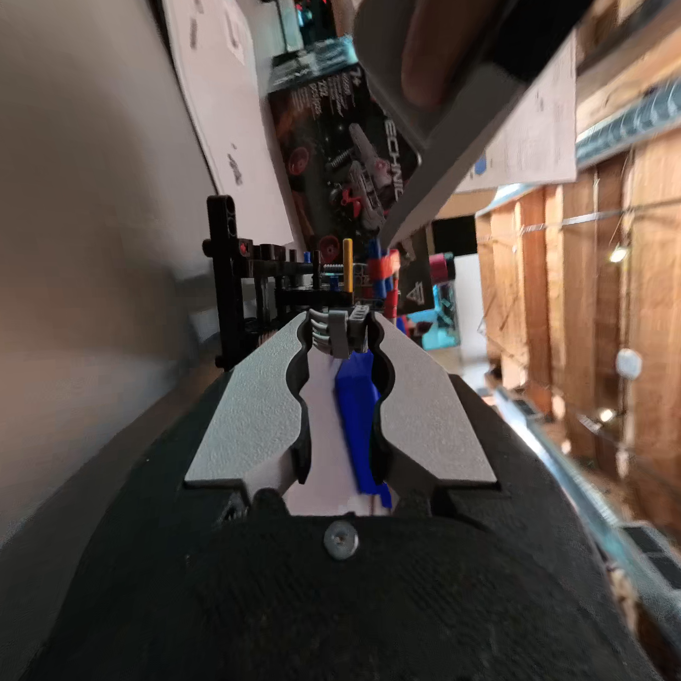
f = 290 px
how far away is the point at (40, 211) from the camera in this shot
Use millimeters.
80 mm.
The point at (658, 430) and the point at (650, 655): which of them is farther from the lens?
My answer is the point at (650, 655).
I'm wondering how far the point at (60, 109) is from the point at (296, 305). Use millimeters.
approx 107 mm
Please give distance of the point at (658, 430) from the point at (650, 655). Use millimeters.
They're about 2983 mm apart.
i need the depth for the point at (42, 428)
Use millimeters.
The depth is 73 mm.
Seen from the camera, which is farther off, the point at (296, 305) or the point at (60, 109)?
The point at (296, 305) lies farther out.
